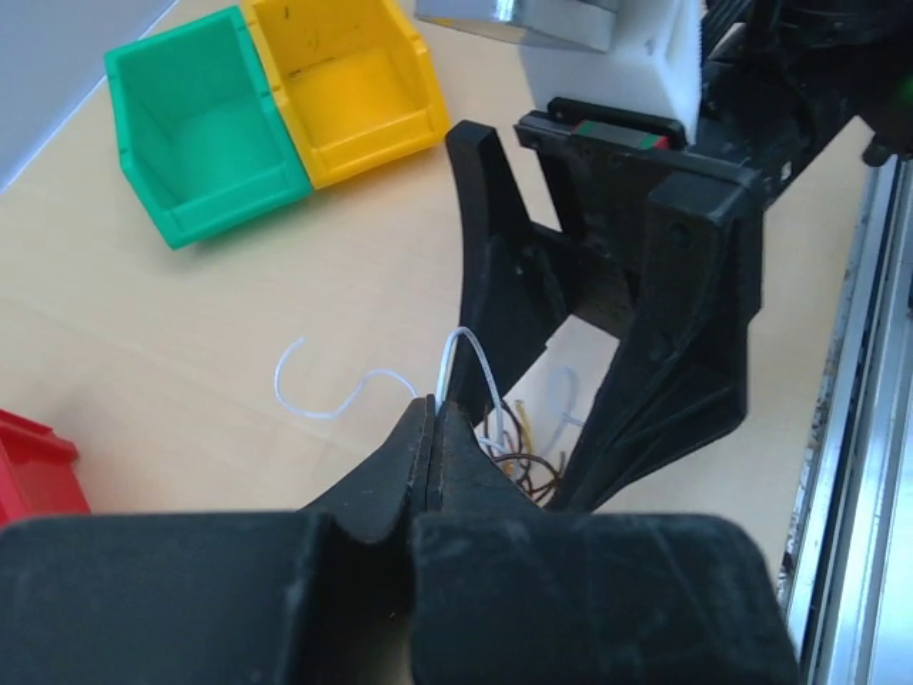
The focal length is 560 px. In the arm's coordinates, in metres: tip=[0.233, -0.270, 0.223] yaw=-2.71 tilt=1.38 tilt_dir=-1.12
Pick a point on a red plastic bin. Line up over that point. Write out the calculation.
Red plastic bin: at (39, 485)
Where the gripper would land: (500, 542)
Offset right in the image ≈ -0.269 m
Offset up in the image ≈ 0.030 m
Image right, in the arm's axes = (cos(yaw), sin(yaw)) = (cos(-2.71), sin(-2.71)) = (-0.908, -0.418)
Image up, in the arm's axes = (-sin(yaw), cos(yaw)) = (0.418, -0.908)
Move = offset right × image right + offset up × image up = -0.269 × (-0.908, -0.418) + 0.030 × (0.418, -0.908) = (0.257, 0.085) m
Goal = tip + move = (0.233, -0.270) + (0.257, 0.085) = (0.490, -0.185) m
Distance to move = √(0.257² + 0.085²) = 0.271 m
Lined up before moving (within 0.02 m)? 0.271 ≥ 0.02, so no
